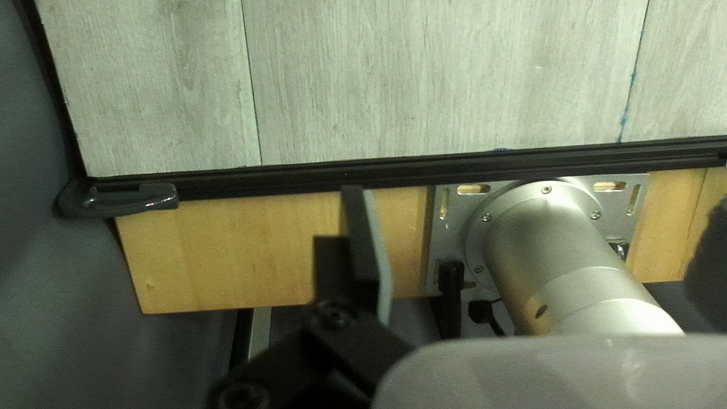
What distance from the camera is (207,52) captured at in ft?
1.454

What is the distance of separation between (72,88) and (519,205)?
38.8cm

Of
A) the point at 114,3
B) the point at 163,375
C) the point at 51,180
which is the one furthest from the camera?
the point at 163,375

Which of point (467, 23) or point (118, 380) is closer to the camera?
point (467, 23)

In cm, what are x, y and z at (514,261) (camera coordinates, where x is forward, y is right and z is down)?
(47.8, 12.0, 4.6)

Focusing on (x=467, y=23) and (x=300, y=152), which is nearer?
(x=467, y=23)

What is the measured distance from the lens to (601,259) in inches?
16.57

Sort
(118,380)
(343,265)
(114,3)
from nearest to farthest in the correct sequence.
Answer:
1. (343,265)
2. (114,3)
3. (118,380)

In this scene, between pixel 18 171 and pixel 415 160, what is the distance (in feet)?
1.042

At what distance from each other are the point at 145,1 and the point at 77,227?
201mm

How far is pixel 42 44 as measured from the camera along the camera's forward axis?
43.2 cm

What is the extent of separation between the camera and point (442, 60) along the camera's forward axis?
0.464 m

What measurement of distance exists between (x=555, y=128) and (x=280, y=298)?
0.975 ft

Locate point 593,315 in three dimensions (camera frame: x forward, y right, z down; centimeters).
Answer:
(38.4, 14.6, 7.2)

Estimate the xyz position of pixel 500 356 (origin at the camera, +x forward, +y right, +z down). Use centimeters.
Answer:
(8.1, 1.9, 2.1)

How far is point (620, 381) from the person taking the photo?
0.078m

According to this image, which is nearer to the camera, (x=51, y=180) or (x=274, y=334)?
(x=51, y=180)

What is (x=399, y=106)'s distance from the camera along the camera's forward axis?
480mm

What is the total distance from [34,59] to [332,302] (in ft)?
1.440

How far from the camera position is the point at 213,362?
686 mm

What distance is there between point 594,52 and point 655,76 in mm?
56

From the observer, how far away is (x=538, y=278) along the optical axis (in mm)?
438

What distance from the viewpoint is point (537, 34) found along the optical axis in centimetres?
46.2
